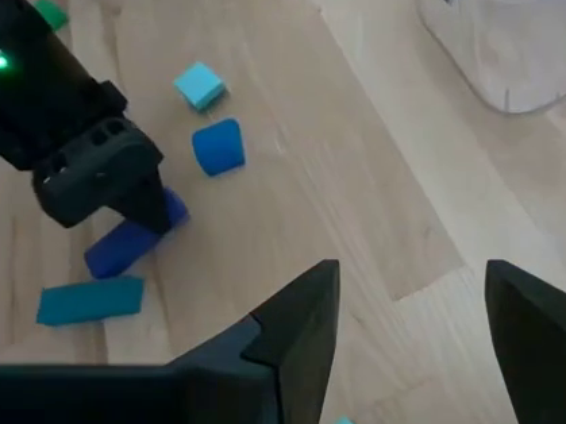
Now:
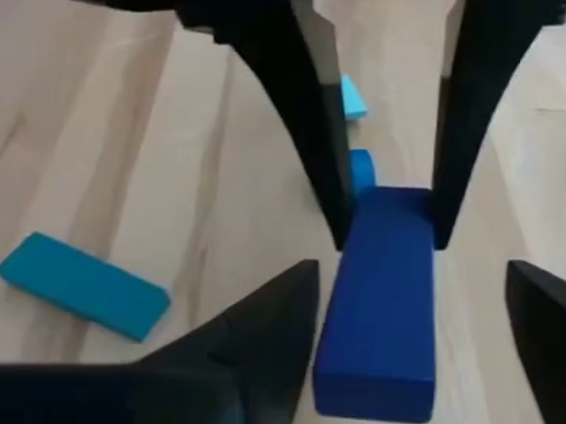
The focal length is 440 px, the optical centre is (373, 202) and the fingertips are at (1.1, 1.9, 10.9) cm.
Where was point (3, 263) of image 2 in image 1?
[38, 316]
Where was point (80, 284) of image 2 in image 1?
[83, 303]
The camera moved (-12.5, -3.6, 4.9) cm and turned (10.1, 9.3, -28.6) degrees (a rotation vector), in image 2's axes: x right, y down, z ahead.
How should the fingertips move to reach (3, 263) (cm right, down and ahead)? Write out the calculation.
Match in image 1: (38, 316)
Lens distortion: small
With the camera's turn undone = (38, 316) rotated by (-10.1, -9.3, 28.6) degrees = (-142, 191)
Disparity in x = -142 - 3 = -145 px
Pixels from centre = -142 - 373 = -515 px
Depth = (focal length * move right - pixels from centre * move ahead) / disparity = (440 * (-12.5) - (-515) * 4.9) / (-145) = (-5500 - (-2523.5)) / (-145) = -2976.5 / (-145) = 20.5 cm
Right of the camera ~ -17.5 cm
Down from the camera ~ 2.9 cm
From the fingertips = (right, down, depth) - fingertips = (-17.5, 2.9, 20.5) - (1.1, 1.9, 10.9) = (-18.6, 1.0, 9.6) cm
Between the fingers? no
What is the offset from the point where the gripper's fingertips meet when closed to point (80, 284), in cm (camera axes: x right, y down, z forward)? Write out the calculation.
Match in image 1: (83, 303)
Lens distortion: small
With the camera's turn undone = (83, 303) rotated by (-10.1, -9.3, 28.6) degrees = (-78, 204)
Disparity in x = -78 - 80 = -158 px
Pixels from centre = -78 - 373 = -451 px
Depth = (focal length * move right - pixels from centre * move ahead) / disparity = (440 * (-12.5) - (-451) * 4.9) / (-158) = (-5500 - (-2209.9)) / (-158) = -3290.1 / (-158) = 20.8 cm
Right of the camera ~ -14.0 cm
Down from the camera ~ 3.9 cm
From the fingertips = (right, down, depth) - fingertips = (-14.0, 3.9, 20.8) - (1.1, 1.9, 10.9) = (-15.1, 2.0, 9.9) cm
Between the fingers? no
